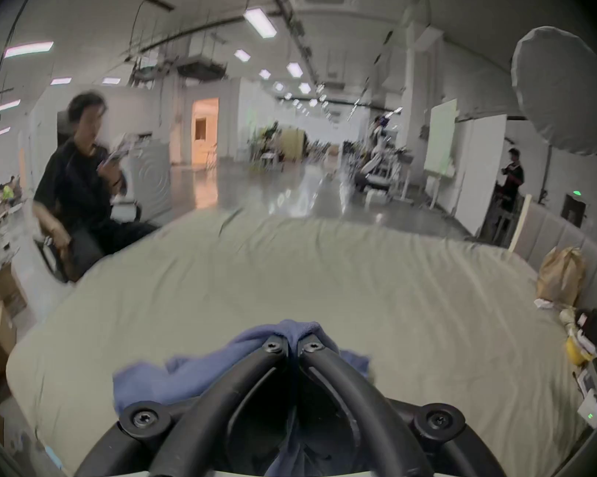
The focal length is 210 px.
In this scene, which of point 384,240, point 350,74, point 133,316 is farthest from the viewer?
point 350,74

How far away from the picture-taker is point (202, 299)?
468mm

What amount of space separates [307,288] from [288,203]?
266.5 centimetres

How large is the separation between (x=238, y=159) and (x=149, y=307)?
6685 mm

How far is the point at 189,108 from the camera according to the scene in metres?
5.621

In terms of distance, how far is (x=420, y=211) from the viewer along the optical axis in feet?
10.815

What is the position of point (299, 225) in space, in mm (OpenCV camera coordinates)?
(4, -60, 938)

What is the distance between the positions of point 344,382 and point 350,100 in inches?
304.42

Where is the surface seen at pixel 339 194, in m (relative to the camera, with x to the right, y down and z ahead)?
(0.734, -0.786, 3.686)

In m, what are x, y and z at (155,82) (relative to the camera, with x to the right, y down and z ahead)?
(-4.640, -5.187, 4.538)

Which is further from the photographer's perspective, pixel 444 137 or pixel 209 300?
pixel 444 137

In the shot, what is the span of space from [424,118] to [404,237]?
5569 millimetres

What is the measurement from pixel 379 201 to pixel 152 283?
135.58 inches

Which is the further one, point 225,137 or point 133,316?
point 225,137

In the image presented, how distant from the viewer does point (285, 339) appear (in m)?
0.099

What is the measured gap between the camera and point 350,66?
5.354 m

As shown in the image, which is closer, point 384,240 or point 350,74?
point 384,240

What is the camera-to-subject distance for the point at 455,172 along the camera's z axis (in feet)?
9.957

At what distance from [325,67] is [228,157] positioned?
456.8cm

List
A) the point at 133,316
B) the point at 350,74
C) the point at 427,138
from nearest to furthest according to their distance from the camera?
1. the point at 133,316
2. the point at 427,138
3. the point at 350,74

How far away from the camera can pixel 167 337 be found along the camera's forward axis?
34.8 cm

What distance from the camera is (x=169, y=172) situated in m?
2.115

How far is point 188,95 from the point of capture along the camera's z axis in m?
5.456
